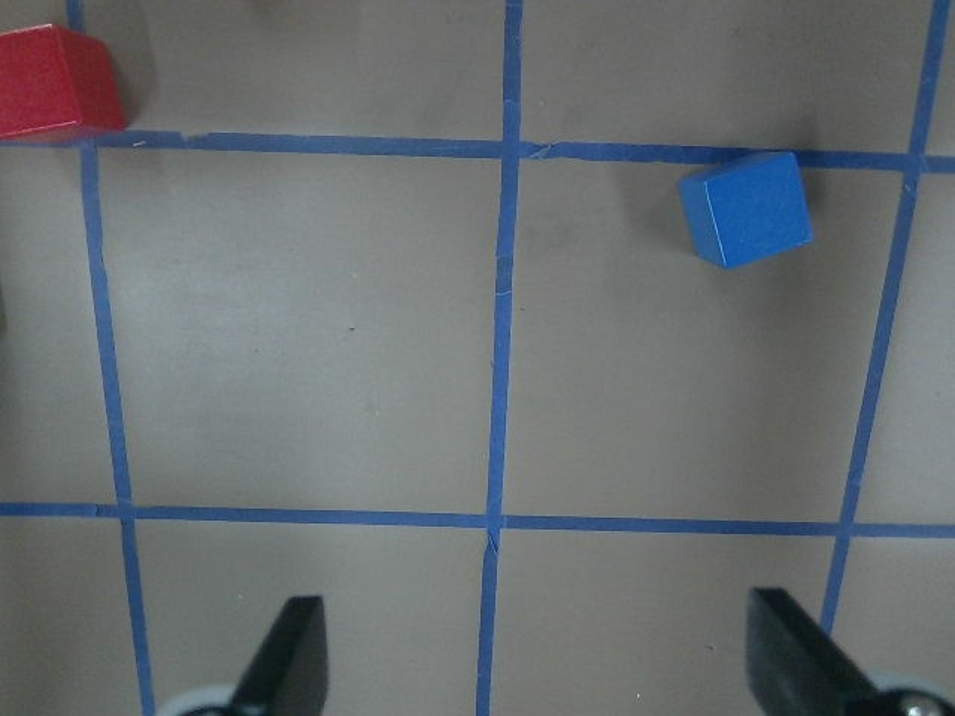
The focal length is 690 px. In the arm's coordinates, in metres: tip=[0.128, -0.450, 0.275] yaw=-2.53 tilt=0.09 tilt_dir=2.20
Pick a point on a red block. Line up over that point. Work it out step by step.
Red block: at (57, 82)
Spot straight below the gripper: (499, 361)
Gap right in the image ~ -0.220 m
Gap up in the image ~ 0.162 m
Image right, in the arm's axes = (cos(yaw), sin(yaw)) = (cos(-2.53), sin(-2.53)) = (-0.819, -0.574)
Image up, in the arm's axes = (-sin(yaw), cos(yaw)) = (0.574, -0.819)
Move = gap right * image right + gap up * image up = -0.220 * (-0.819, -0.574) + 0.162 * (0.574, -0.819) = (0.273, -0.006) m
Target = tip + move = (0.128, -0.450) + (0.273, -0.006) = (0.401, -0.456) m
Length of the move = sqrt(0.273**2 + (-0.006)**2) = 0.273 m
Already lined up (within 0.02 m)? 0.273 >= 0.02, so no
